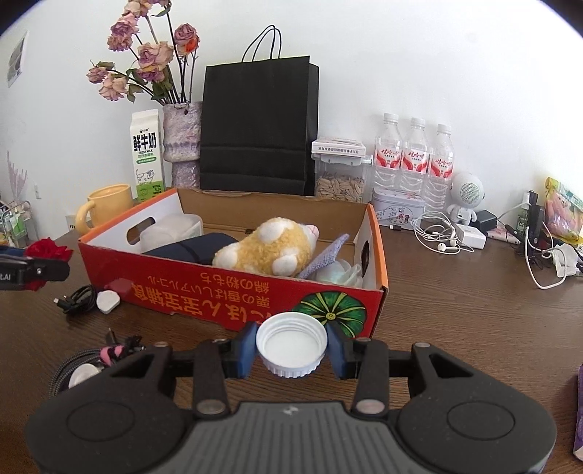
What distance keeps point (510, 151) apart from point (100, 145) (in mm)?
1293

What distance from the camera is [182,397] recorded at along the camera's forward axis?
0.571 ft

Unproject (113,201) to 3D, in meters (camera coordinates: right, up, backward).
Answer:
(-0.327, 0.113, -0.407)

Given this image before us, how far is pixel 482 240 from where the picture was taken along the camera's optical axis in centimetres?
43.3

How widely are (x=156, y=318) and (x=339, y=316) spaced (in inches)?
7.14

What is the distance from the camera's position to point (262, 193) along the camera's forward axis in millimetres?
404

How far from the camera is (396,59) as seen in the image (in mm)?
444

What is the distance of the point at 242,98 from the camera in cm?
48.7

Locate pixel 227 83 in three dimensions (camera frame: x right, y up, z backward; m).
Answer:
(-0.141, 0.388, -0.480)

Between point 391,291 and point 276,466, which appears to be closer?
point 276,466

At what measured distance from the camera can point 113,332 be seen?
0.689ft

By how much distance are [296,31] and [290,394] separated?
702 millimetres

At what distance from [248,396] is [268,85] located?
0.535 metres

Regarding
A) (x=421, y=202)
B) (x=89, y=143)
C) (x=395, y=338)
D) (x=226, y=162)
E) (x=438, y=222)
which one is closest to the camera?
(x=395, y=338)

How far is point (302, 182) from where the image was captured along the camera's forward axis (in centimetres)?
53.3

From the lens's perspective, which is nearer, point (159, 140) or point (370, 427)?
point (370, 427)

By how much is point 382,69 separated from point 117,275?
2.059ft

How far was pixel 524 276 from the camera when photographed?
35.8 cm

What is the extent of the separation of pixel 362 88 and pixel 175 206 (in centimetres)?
46.8

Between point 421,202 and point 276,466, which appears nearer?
point 276,466

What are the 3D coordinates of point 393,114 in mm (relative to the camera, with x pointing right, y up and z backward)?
(216, 320, -490)

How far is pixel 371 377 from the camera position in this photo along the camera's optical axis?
0.229 ft

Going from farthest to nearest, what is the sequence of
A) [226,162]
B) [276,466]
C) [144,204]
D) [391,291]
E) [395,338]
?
[226,162], [144,204], [391,291], [395,338], [276,466]
